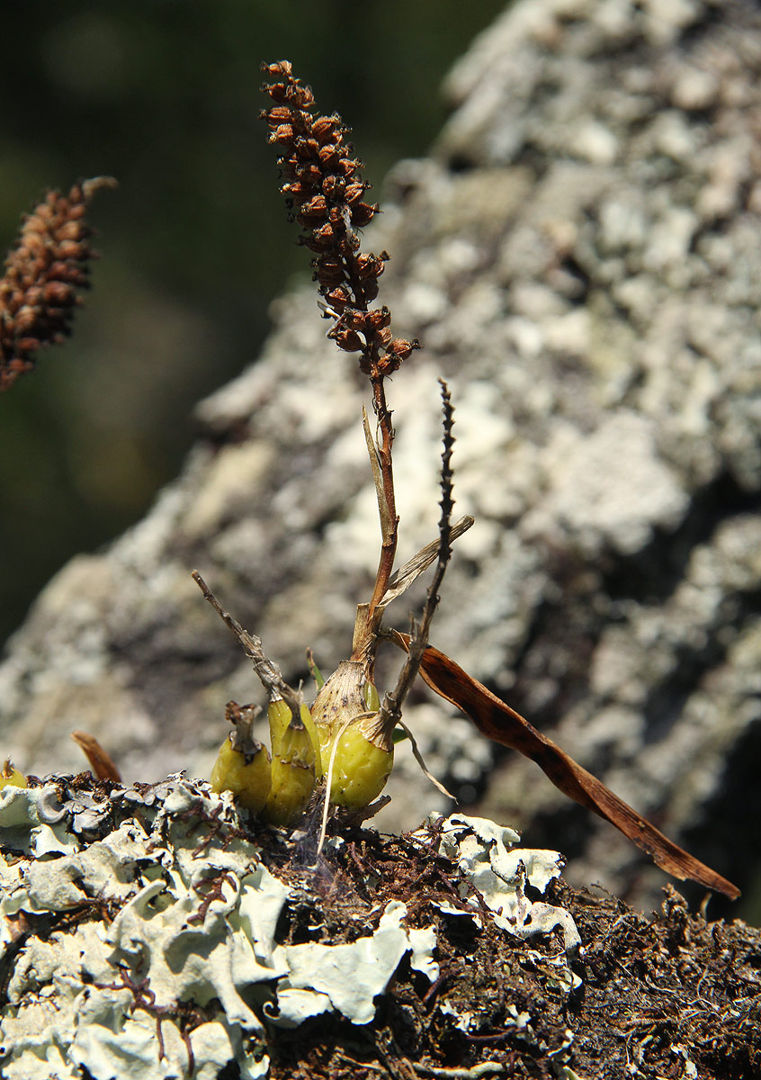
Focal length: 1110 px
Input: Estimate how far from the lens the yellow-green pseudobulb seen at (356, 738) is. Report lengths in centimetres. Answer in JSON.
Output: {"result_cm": 13.7}
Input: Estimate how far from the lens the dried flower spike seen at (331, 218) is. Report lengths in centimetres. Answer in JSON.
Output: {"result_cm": 12.9}
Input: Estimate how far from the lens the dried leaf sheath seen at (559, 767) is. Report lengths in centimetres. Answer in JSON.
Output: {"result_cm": 14.9}
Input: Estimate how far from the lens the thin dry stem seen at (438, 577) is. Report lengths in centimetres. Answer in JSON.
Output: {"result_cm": 12.9}
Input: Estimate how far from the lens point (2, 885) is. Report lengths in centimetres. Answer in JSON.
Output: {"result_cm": 12.9}
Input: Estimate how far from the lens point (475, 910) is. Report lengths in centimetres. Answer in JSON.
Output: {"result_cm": 13.4}
